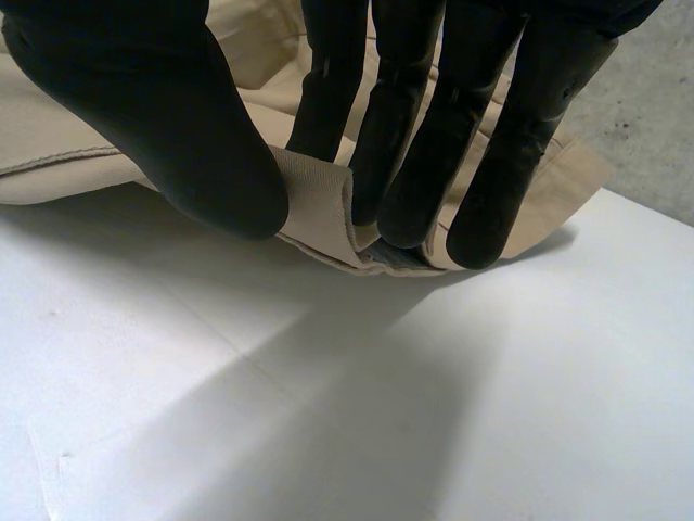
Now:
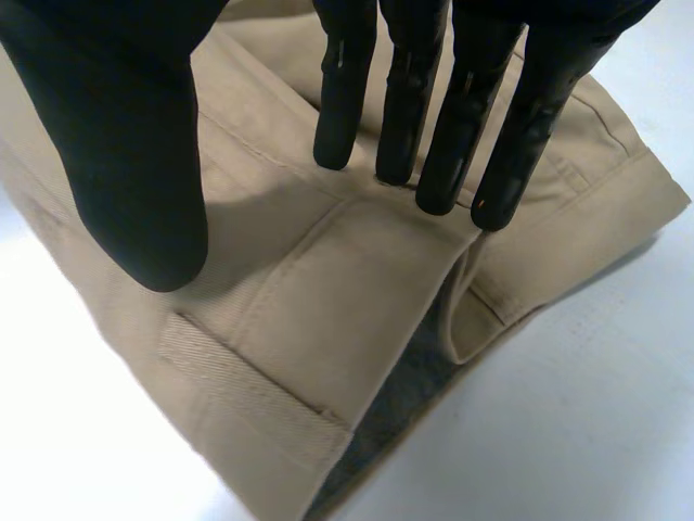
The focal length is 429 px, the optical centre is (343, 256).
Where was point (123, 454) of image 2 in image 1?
out of view
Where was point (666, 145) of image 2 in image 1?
[526, 282]
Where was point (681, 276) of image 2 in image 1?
[586, 468]
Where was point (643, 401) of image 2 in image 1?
out of view
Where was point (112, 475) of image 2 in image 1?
out of view
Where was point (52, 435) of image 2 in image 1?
out of view
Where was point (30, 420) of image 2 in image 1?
out of view
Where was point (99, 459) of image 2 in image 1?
out of view
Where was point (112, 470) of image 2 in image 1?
out of view
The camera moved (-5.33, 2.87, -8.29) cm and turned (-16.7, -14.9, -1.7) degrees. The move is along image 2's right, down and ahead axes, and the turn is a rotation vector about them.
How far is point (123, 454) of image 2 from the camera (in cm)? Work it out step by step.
Same point in image 1: out of view, so can't triangulate
Estimated depth: about 17.4 cm
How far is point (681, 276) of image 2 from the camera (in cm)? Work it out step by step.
Same point in image 1: (586, 468)
Lens distortion: small
Corrected for the turn = (586, 468) rotated by (16.7, 14.9, 1.7) degrees = (718, 363)
Shift in y = 363 - 276 = 87 px
Pixels from centre = 363 - 256 = 107 px
Depth = (focal length * move down - pixels from centre * move ahead) / shift = (429 * 2.87 - 107 * (-8.29)) / 87 = (1231.23 - (-887.03)) / 87 = 2118.26 / 87 = 24.3 cm
